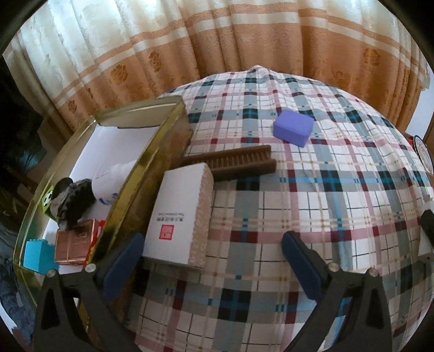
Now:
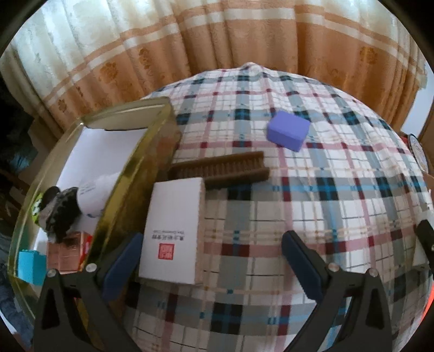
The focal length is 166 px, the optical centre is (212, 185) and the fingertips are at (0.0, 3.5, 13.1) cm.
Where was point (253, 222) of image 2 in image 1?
[261, 210]
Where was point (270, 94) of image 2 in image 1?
[276, 95]
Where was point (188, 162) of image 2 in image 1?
[199, 155]
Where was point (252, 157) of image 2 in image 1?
[259, 150]
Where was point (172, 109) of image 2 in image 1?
[184, 107]
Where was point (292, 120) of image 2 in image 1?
[297, 117]
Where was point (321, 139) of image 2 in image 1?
[325, 136]
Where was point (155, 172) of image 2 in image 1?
[169, 163]
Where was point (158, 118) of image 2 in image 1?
[170, 115]
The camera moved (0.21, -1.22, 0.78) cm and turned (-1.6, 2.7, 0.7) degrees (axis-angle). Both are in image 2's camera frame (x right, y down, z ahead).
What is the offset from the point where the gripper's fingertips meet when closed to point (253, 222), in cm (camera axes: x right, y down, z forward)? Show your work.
Match in image 1: (261, 210)
Lens distortion: small
Corrected for the turn = (261, 210) rotated by (1.6, -2.7, -0.7) degrees = (253, 204)
Disparity in y = 204 - 222 = -18 px
Pixels from centre = 204 - 185 = 19 px
Depth = (focal length · move down - pixels from centre · move ahead) / disparity = (166 · (-1.22) - 19 · 0.78) / (-18) = (-202.52 - 14.82) / (-18) = -217.34 / (-18) = 12.1 cm
Right of the camera ≈ 3.1 cm
Down from the camera ≈ 2.8 cm
Offset = (right, down, depth) - fingertips = (3.1, 2.8, 12.1) - (0.0, 3.5, 13.1) = (3.1, -0.7, -1.0) cm
Between the fingers? maybe
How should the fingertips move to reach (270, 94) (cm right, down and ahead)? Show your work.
Match in image 1: (276, 95)
Lens distortion: too large to triangulate
Depth by eye ≈ 20.2 cm
Right of the camera ≈ 8.4 cm
Down from the camera ≈ -13.0 cm
Offset = (right, down, depth) - fingertips = (8.4, -13.0, 20.2) - (0.0, 3.5, 13.1) = (8.4, -16.5, 7.1) cm
Between the fingers? no
